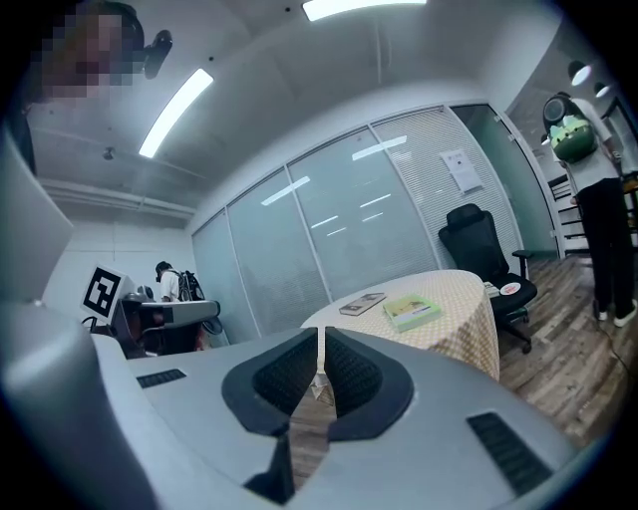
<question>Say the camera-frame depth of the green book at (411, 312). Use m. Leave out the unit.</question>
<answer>0.458</answer>
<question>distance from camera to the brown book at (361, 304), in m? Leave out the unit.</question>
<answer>0.780</answer>
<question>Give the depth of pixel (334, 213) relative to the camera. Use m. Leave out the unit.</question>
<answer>1.495</answer>
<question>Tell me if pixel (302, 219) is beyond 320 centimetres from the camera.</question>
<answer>Nope</answer>
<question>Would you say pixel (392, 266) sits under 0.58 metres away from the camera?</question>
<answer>Nope</answer>
